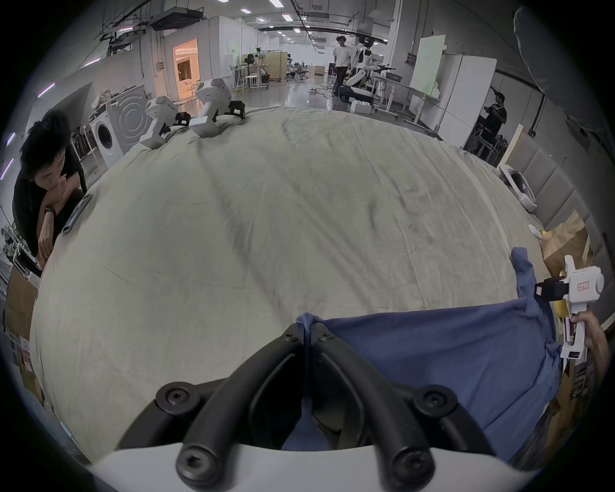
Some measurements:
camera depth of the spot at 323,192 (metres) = 0.29
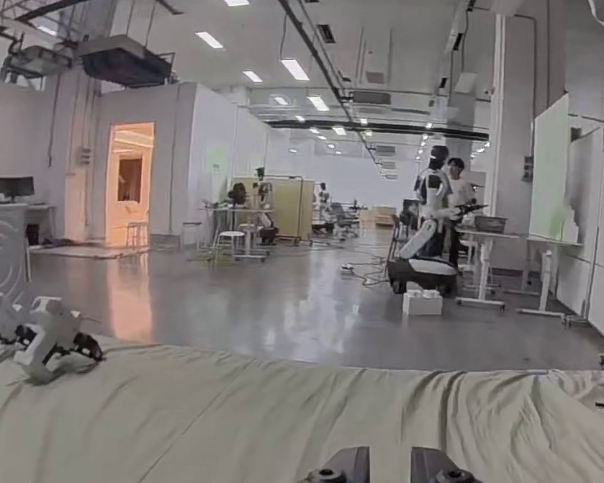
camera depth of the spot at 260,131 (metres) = 7.85
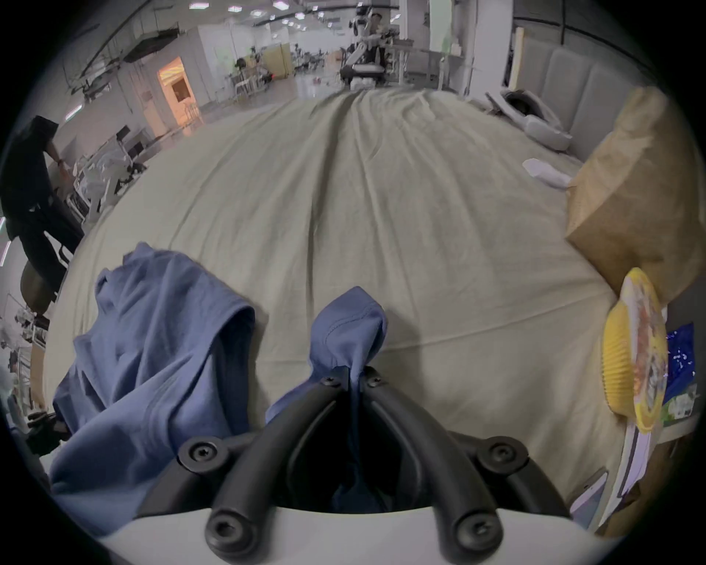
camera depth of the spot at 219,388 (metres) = 0.12
